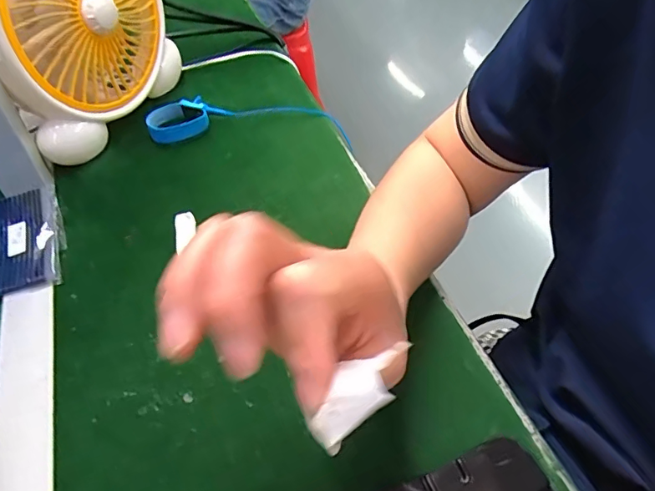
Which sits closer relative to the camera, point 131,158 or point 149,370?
point 149,370

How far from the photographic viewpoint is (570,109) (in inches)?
11.37

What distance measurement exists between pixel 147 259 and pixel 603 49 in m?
0.369

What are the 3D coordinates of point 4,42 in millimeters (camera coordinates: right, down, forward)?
(-264, -166, 398)

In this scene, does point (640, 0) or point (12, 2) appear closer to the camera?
point (640, 0)

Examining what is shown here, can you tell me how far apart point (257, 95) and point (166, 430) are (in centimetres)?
44.0

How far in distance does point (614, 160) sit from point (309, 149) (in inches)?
12.28

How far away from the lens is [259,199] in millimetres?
470

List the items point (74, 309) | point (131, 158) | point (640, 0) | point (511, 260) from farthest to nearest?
1. point (511, 260)
2. point (131, 158)
3. point (74, 309)
4. point (640, 0)

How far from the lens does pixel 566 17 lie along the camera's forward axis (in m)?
0.275

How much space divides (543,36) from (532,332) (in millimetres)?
235

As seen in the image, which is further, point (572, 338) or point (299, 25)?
point (299, 25)

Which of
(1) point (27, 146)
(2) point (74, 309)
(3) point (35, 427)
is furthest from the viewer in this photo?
(1) point (27, 146)

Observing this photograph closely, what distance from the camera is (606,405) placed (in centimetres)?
32.0

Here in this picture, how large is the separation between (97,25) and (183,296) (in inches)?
16.40

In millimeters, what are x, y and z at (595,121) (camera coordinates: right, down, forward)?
(144, -67, 275)

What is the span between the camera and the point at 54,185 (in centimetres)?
46.4

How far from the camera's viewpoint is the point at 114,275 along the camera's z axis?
0.423 m

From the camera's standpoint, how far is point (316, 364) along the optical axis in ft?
0.546

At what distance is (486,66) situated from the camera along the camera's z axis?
366 millimetres

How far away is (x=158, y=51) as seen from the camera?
571mm

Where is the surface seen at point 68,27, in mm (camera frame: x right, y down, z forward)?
(-244, -205, 458)
